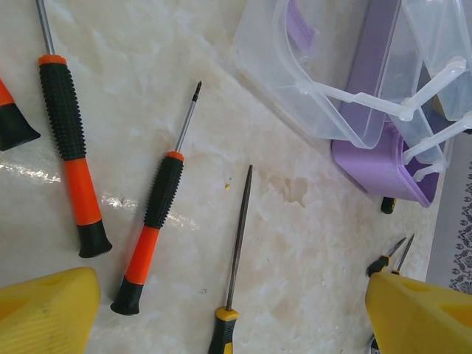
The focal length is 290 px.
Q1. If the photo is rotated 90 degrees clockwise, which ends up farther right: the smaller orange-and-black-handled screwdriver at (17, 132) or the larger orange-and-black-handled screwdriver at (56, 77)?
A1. The larger orange-and-black-handled screwdriver.

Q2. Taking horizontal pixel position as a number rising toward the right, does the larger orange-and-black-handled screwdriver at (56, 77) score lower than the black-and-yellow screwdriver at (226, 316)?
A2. Yes.

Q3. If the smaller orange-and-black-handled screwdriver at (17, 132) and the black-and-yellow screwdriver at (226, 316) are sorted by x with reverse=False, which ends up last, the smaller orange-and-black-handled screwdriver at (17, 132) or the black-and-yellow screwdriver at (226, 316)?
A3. The black-and-yellow screwdriver.

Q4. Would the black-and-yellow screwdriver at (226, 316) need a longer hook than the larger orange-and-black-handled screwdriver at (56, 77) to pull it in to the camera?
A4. Yes.

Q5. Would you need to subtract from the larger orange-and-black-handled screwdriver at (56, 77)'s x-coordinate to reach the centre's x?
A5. No.

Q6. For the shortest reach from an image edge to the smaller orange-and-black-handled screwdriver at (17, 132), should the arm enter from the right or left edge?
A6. Left.

